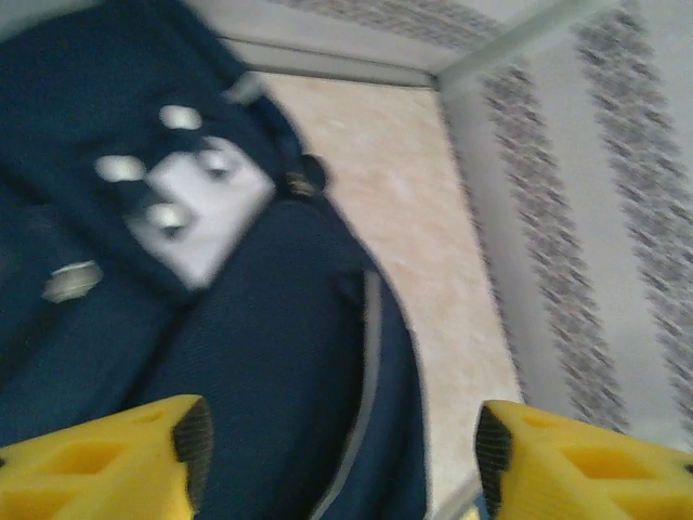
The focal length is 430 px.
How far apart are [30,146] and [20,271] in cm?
5.9

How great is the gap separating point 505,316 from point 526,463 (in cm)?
65.9

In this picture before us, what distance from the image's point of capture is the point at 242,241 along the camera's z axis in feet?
0.894

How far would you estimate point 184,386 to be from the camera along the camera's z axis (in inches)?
8.46

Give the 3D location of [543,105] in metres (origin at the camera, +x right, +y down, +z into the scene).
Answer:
(0.283, -0.219, 0.587)

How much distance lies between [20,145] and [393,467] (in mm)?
292

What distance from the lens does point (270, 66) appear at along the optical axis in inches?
16.03

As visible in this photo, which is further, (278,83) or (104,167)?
(278,83)

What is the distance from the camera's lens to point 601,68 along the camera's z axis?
20.93 inches

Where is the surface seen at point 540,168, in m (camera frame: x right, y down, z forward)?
(0.289, -0.136, 0.607)

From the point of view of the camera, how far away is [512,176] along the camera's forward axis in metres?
0.636

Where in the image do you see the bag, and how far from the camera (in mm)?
[270,358], 264 mm

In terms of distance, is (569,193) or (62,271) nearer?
(62,271)

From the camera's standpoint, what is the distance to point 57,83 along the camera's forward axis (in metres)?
0.211

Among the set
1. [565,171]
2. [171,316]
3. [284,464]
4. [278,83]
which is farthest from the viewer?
[565,171]

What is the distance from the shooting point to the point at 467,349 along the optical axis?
1.793 feet

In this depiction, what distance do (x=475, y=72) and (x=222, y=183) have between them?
506mm

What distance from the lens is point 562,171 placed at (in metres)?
0.588
